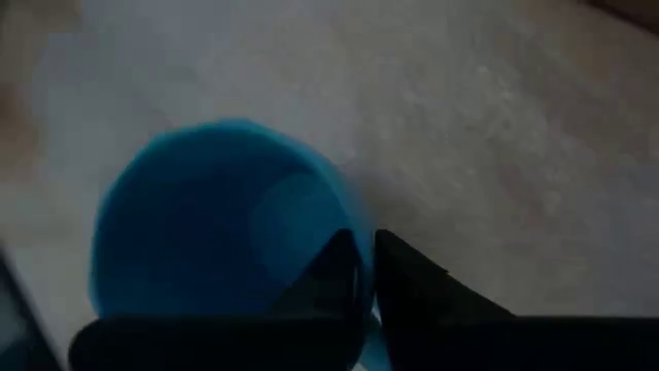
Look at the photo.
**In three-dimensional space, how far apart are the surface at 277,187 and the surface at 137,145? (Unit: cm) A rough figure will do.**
19 cm

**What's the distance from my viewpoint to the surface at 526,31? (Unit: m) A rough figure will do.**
0.19 m

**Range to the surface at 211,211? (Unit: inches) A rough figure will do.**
6 in

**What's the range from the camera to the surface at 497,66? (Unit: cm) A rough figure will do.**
19 cm

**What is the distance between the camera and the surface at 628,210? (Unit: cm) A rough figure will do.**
17 cm

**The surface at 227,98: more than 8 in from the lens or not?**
Yes

